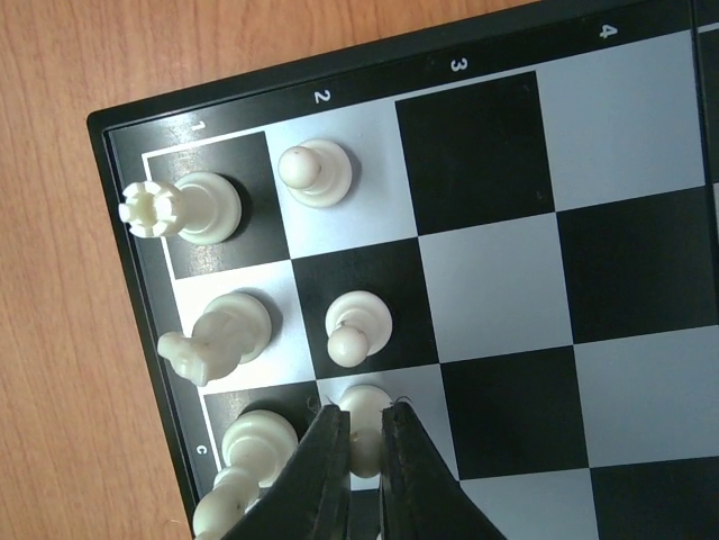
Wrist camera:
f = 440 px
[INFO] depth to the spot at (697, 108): 4 inches
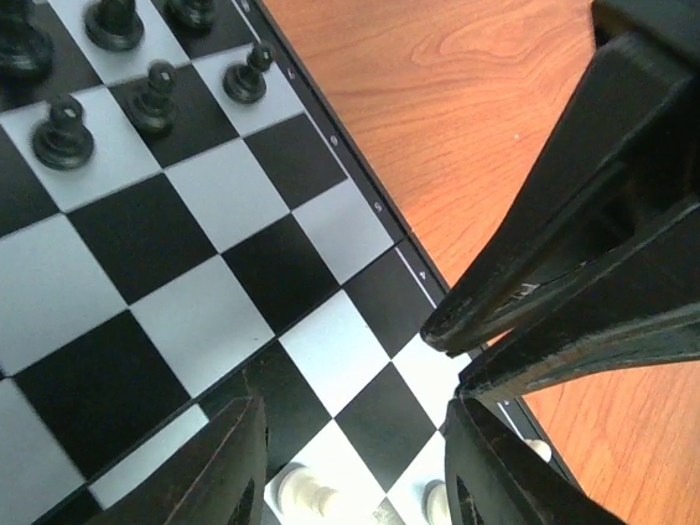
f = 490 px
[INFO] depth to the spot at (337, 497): 5 inches
